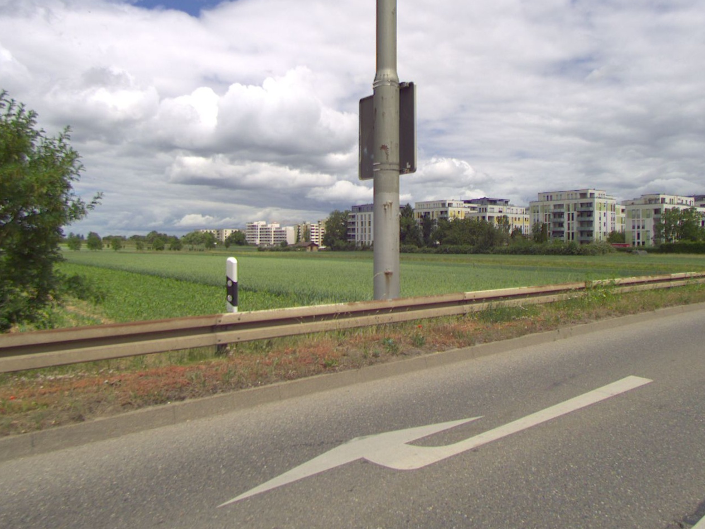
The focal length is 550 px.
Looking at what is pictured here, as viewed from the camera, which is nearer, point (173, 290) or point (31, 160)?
point (31, 160)

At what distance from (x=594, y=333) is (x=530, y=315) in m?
1.00

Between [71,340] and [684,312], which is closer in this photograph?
[684,312]

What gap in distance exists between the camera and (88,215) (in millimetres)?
4938

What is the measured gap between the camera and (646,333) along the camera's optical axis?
28.9 ft

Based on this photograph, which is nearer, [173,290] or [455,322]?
[455,322]

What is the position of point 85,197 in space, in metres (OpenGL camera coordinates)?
(-2.56, 0.61, -5.23)

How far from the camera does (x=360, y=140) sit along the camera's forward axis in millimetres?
8789

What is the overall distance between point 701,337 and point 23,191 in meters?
8.99

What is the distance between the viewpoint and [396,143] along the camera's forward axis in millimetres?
7654

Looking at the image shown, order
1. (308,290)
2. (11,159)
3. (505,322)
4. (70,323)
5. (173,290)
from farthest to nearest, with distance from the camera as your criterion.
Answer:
(173,290) → (308,290) → (70,323) → (505,322) → (11,159)

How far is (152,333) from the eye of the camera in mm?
14864

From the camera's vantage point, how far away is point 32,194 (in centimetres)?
455

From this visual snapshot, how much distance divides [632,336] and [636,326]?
105 cm

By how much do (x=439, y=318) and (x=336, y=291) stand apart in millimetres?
15622

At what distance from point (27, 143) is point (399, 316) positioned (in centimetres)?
461

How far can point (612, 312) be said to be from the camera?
9691 mm

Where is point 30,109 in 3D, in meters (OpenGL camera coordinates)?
(-2.72, 1.26, -4.58)

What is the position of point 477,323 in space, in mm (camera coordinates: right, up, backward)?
(1784, -800, -7980)

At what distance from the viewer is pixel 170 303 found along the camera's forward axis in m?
22.2

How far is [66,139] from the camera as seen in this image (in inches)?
199

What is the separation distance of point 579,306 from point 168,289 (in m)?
23.6

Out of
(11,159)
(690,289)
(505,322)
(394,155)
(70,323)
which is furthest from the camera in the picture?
(70,323)
